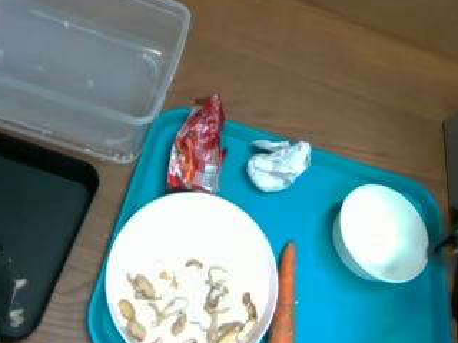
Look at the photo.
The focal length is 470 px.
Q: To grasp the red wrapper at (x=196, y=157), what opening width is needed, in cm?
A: 5.5 cm.
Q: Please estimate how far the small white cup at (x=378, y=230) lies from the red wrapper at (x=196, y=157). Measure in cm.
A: 24.0 cm.
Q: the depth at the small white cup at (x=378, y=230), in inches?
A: 22.4 in.
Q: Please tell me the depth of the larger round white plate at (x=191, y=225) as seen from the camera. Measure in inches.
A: 20.9 in.
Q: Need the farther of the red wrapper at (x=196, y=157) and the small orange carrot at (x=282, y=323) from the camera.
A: The red wrapper.
